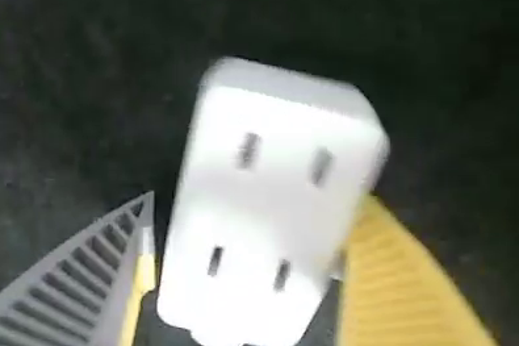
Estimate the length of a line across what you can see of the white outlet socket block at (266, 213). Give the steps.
True size: about 2.9 cm
Edge pixels: (178, 192), (348, 233)
Apparent size = sqrt((348 - 178)^2 + (233 - 192)^2) = 175 px
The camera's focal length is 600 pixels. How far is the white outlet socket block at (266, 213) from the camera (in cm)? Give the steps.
Depth = focal length * true size / apparent size = 600 * 2.9 / 175 = 9.9 cm
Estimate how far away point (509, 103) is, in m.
0.107
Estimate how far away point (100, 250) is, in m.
0.106
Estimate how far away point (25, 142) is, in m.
0.119
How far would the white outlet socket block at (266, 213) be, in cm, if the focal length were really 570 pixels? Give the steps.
Depth = focal length * true size / apparent size = 570 * 2.9 / 175 = 9.4 cm
